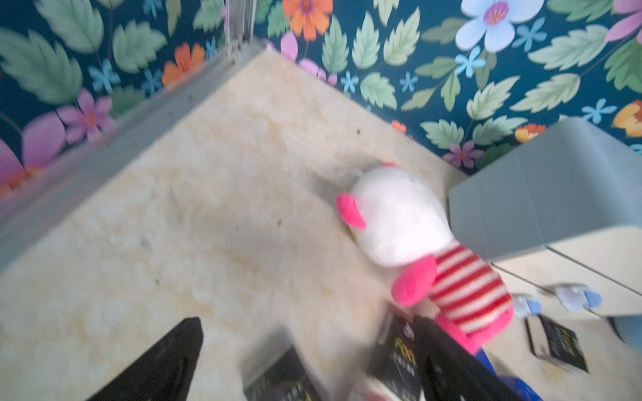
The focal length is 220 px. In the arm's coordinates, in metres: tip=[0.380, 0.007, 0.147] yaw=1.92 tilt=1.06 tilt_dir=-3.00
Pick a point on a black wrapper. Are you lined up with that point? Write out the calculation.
Black wrapper: at (403, 354)
Spot straight below the gripper: (262, 340)
Gap right in the picture ≈ 0.129 m
Gap up in the picture ≈ -0.011 m
Picture right, in the arm's axes = (cos(yaw), sin(yaw)) = (cos(1.92), sin(1.92)) = (-0.342, 0.940)
Picture up, in the arm's axes = (-sin(yaw), cos(yaw)) = (-0.940, -0.342)
Move = gap right × picture right + gap up × picture up = 0.129 × (-0.342, 0.940) + (-0.011) × (-0.940, -0.342) = (-0.034, 0.125) m
Goal = tip + move = (0.380, 0.007) + (-0.034, 0.125) = (0.346, 0.132) m
Distance to move = √((-0.034)² + 0.125²) = 0.130 m
Lined up (within 0.02 m)? 0.130 ≥ 0.02, so no
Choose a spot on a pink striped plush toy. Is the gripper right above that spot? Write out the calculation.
Pink striped plush toy: at (399, 222)
Spot straight below the gripper: (262, 340)
Gap right in the picture ≈ 0.106 m
Gap up in the picture ≈ 0.089 m
Picture right, in the arm's axes = (cos(yaw), sin(yaw)) = (cos(1.92), sin(1.92)) = (-0.342, 0.940)
Picture up, in the arm's axes = (-sin(yaw), cos(yaw)) = (-0.940, -0.342)
Move = gap right × picture right + gap up × picture up = 0.106 × (-0.342, 0.940) + 0.089 × (-0.940, -0.342) = (-0.120, 0.069) m
Goal = tip + move = (0.380, 0.007) + (-0.120, 0.069) = (0.260, 0.076) m
Distance to move = √((-0.120)² + 0.069²) = 0.138 m
Lined up (within 0.02 m)? 0.138 ≥ 0.02, so no
